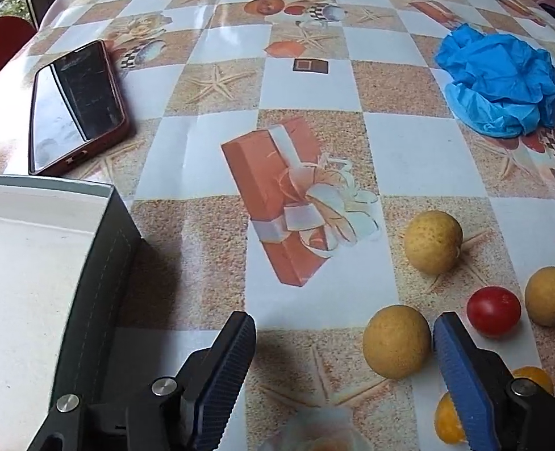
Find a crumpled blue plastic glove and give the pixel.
(501, 80)

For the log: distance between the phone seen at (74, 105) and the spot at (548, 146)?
34.2 cm

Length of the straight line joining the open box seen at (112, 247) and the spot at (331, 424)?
10.9 cm

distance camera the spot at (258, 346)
12.9 cm

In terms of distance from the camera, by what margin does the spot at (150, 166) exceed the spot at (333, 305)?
4.7 cm

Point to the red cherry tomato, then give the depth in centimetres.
(492, 312), 11.4 cm

